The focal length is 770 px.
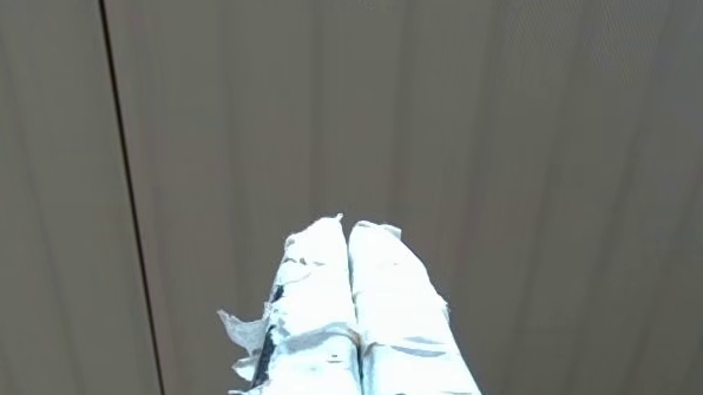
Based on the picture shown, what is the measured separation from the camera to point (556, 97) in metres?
0.431

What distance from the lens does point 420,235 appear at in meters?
0.465

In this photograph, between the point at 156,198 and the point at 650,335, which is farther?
the point at 650,335

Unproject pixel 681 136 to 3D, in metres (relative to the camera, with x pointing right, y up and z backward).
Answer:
(0.183, 0.032, -0.456)

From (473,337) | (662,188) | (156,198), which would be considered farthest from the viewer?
(473,337)

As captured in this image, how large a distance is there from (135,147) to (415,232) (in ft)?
0.557

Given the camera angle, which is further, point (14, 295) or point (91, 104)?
point (14, 295)

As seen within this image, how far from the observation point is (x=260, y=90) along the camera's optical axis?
0.402 meters

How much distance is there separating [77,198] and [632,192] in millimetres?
321

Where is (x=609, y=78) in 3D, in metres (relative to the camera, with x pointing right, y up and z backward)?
(0.135, 0.061, -0.431)

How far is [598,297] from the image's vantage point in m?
0.512

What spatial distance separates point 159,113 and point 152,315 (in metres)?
0.136

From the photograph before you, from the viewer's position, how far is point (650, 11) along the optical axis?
0.415m

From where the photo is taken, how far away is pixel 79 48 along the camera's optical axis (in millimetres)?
375

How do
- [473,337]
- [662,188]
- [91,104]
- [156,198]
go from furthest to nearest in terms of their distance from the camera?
[473,337] > [662,188] > [156,198] > [91,104]

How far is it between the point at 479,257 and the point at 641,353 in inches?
6.16

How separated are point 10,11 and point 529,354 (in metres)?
0.383

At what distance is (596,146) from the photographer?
0.451 metres

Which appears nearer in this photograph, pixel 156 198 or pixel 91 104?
pixel 91 104

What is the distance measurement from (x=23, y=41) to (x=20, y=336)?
0.627ft

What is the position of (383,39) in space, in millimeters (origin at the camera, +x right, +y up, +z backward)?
(15, 77, -399)

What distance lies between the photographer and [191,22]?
14.90 inches

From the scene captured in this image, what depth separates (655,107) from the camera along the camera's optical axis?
1.458ft
